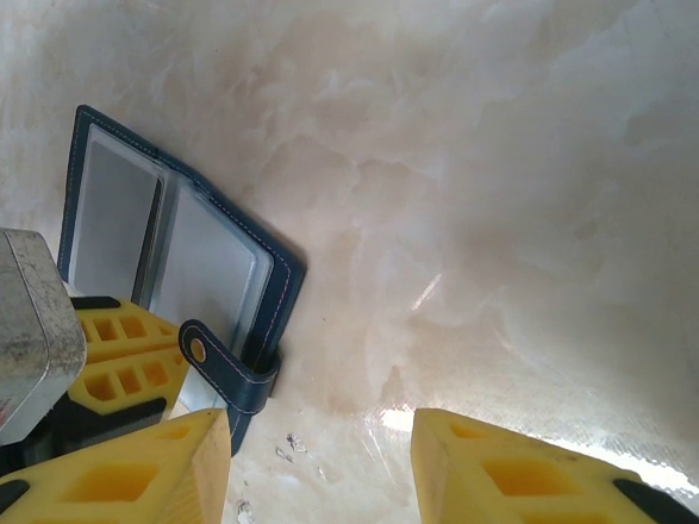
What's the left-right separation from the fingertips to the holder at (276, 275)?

That's 1.5 cm left.

